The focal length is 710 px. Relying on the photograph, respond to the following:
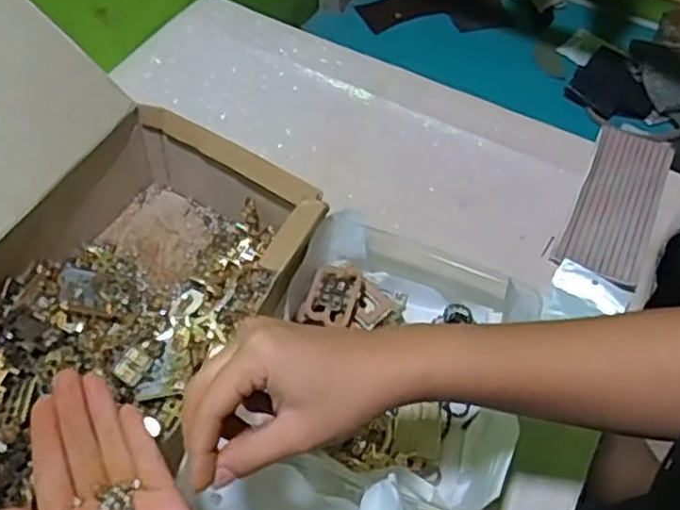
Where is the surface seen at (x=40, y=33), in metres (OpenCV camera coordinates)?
(-0.240, -0.180, 0.585)

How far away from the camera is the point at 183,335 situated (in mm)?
559

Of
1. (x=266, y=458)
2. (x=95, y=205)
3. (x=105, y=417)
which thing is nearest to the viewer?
(x=266, y=458)

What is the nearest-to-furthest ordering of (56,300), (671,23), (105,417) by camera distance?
(105,417), (56,300), (671,23)

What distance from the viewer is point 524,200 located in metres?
0.704

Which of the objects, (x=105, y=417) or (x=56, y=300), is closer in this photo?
(x=105, y=417)

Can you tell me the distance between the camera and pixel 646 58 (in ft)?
3.199

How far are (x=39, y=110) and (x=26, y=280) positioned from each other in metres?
0.138

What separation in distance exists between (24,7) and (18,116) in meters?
0.089

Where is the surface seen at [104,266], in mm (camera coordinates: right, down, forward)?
(-207, 8, 655)

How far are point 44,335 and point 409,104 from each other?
42.5 centimetres

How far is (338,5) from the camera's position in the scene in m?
1.095

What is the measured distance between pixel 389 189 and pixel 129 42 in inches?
13.63

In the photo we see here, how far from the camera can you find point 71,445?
39.4 cm

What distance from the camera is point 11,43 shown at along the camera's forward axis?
1.895 feet

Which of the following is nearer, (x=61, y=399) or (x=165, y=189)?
(x=61, y=399)

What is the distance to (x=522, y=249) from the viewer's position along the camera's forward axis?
2.223 ft

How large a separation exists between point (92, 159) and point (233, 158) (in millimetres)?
121

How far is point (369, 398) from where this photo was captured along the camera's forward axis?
1.179 feet

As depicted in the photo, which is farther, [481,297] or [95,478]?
[481,297]

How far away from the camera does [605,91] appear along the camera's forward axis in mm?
966

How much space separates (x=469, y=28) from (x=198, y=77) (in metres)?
0.491

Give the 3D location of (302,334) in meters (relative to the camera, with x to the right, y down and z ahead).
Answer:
(-0.018, 0.039, 0.362)
